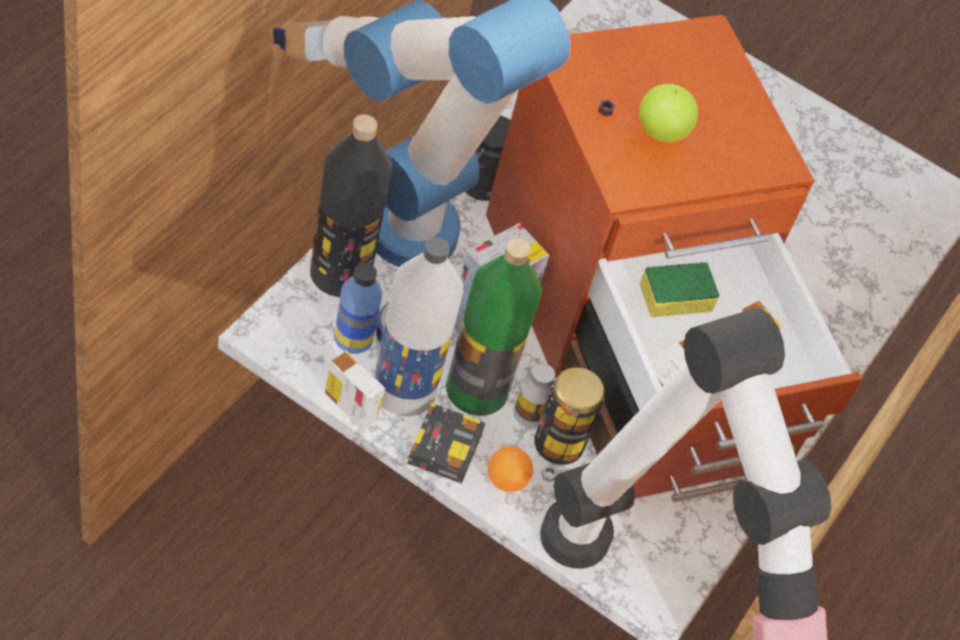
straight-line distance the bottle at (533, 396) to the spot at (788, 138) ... 0.47 m
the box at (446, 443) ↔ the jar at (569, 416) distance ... 0.17 m
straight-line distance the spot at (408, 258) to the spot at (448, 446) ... 0.31 m
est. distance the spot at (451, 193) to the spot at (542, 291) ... 0.18 m
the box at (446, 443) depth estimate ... 2.31 m
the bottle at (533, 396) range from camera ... 2.32 m
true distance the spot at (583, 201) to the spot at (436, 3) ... 0.94 m
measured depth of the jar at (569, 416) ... 2.25 m
